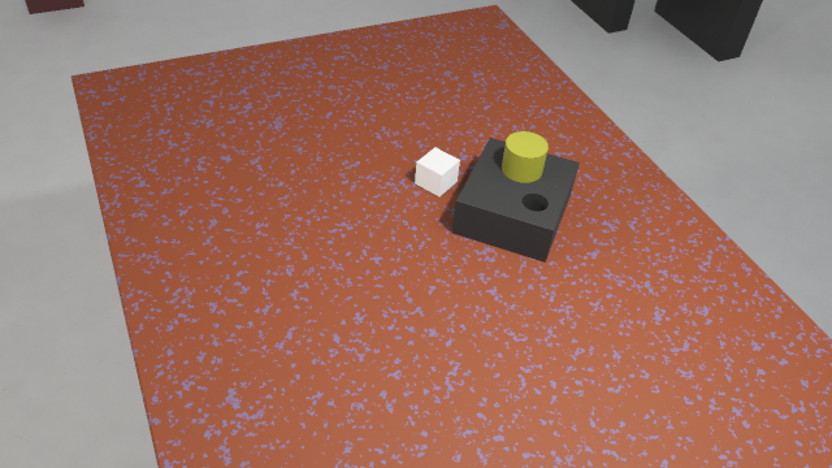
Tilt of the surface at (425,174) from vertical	1°
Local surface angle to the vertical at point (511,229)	0°
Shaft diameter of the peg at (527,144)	0.04 metres
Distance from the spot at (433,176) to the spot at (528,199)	0.10 metres
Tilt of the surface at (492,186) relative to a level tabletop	0°
